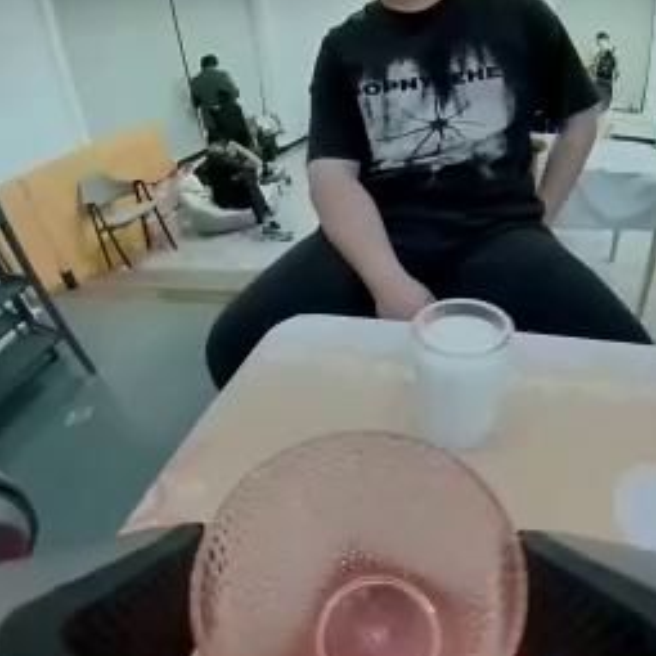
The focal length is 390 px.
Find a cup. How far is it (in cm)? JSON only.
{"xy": [461, 340], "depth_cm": 20.5}
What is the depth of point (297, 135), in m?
4.703
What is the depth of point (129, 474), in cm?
101.6
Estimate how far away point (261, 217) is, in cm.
292.7
